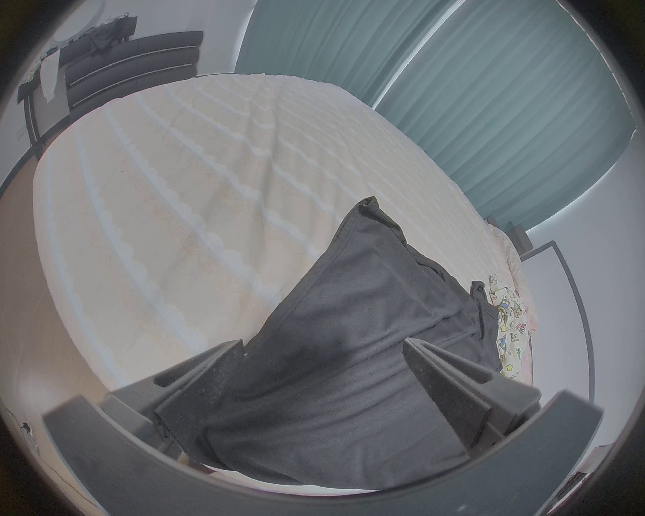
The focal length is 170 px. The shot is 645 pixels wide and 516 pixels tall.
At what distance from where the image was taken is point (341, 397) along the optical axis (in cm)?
14.3

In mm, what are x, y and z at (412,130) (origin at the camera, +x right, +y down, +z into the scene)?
(719, -1020, 1103)

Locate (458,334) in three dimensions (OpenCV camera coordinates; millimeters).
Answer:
(262, 146, 264)

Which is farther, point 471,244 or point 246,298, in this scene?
point 471,244

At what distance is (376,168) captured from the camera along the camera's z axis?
1.333ft

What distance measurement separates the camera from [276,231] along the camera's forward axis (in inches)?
7.80

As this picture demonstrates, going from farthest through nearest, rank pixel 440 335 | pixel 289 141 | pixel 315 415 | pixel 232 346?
pixel 289 141, pixel 440 335, pixel 315 415, pixel 232 346

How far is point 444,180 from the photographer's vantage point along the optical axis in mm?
802

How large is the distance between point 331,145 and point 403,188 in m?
0.222

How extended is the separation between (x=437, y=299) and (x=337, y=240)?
0.209 m

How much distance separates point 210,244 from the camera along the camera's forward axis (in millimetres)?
158

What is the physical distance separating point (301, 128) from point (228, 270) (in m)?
0.359

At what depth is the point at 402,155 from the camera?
23.11 inches

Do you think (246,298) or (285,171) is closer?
(246,298)

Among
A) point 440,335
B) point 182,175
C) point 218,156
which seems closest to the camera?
point 182,175

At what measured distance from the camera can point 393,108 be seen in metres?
1.042

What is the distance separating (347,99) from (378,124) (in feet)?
0.773

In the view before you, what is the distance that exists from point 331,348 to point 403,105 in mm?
1637

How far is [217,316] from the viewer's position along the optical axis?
0.135 meters

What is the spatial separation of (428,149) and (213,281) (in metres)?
1.662

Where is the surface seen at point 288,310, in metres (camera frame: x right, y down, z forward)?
(-0.032, 0.050, 0.162)

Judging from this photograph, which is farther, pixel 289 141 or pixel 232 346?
pixel 289 141

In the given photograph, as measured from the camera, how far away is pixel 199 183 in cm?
17.8
